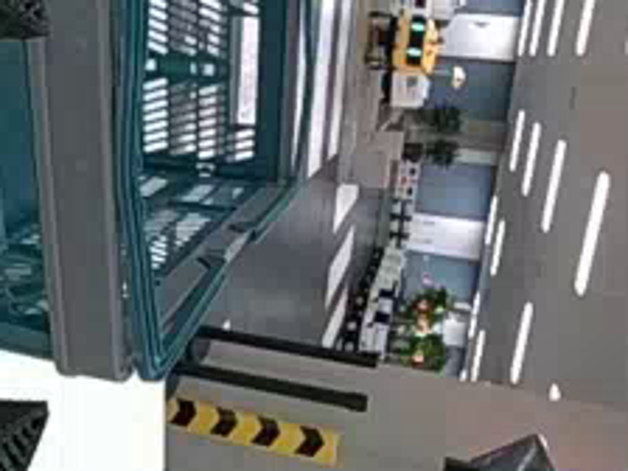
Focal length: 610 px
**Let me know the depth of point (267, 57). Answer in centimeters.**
roughly 47.9 centimeters

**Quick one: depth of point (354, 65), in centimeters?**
roughly 635.2 centimeters

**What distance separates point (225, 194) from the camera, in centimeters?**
roughly 48.1 centimeters

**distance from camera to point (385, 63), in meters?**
roughly 6.866 meters

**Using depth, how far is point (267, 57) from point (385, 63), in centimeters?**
roughly 669.0 centimeters

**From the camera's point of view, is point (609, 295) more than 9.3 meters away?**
nope

